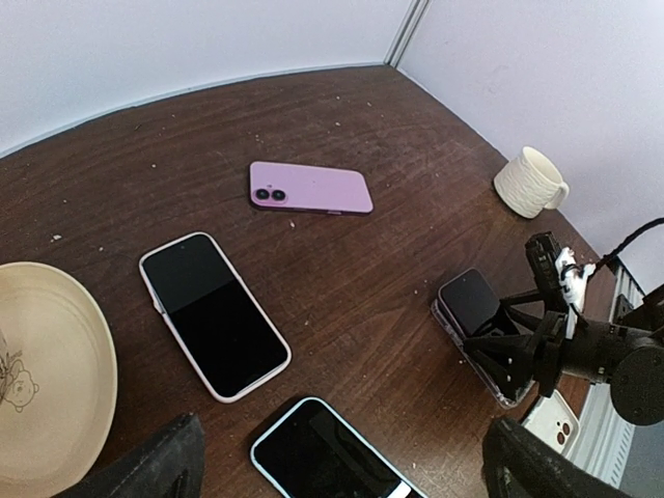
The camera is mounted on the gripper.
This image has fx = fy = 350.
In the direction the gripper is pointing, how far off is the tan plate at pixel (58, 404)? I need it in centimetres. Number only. 6.5
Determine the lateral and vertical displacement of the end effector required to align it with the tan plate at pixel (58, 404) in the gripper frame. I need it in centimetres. 22.0 left, 9.4 down
